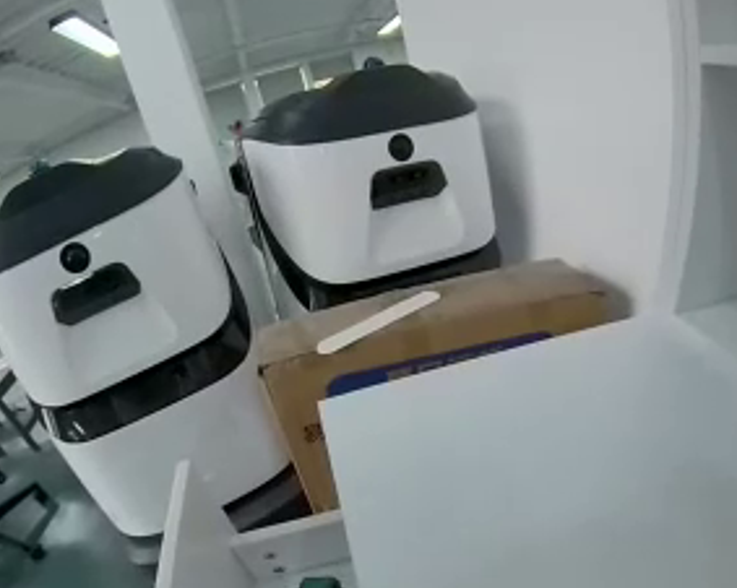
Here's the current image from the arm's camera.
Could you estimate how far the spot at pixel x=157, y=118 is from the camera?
Its depth is about 1324 millimeters.
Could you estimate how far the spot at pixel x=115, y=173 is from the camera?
Its depth is about 647 millimeters.
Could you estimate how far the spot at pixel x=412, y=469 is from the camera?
Its depth is about 246 millimeters.
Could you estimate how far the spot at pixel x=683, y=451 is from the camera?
Its depth is about 222 millimeters.
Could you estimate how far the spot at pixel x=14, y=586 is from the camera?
Its depth is about 799 millimeters.
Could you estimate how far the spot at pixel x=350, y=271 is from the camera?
Its depth is about 854 millimeters.
